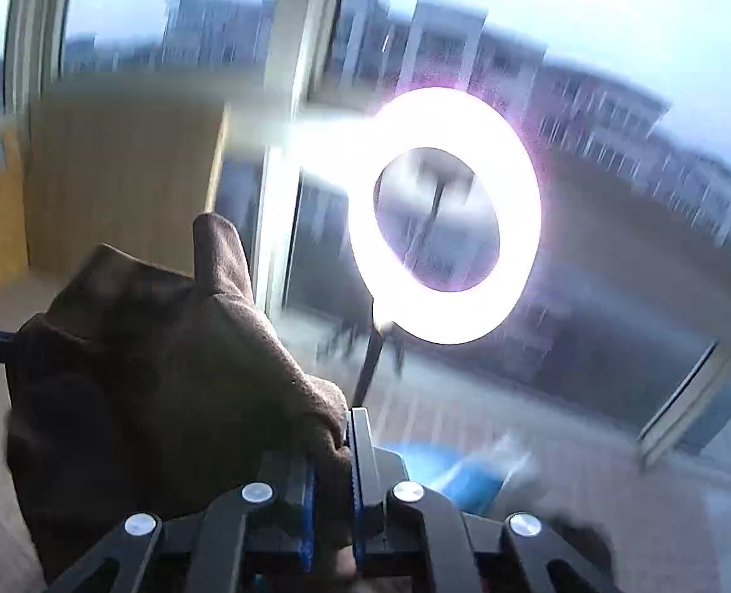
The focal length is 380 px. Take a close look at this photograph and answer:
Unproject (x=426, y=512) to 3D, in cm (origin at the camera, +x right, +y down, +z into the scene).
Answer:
(1.3, 4.4, 6.9)

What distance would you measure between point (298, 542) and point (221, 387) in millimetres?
67

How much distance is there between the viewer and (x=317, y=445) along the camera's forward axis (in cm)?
9.8

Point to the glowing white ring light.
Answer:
(448, 214)

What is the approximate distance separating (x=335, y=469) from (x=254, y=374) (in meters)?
0.040

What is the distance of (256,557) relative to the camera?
0.194 feet

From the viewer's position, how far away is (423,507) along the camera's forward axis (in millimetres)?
71

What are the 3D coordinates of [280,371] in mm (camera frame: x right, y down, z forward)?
(-26, 23, 114)

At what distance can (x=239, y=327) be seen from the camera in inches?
4.59

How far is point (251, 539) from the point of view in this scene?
62 mm

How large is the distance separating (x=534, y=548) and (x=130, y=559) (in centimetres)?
7.8

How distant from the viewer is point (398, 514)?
0.072 m

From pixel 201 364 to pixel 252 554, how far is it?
0.073 metres

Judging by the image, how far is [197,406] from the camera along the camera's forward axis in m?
0.119

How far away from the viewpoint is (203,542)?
0.055 m
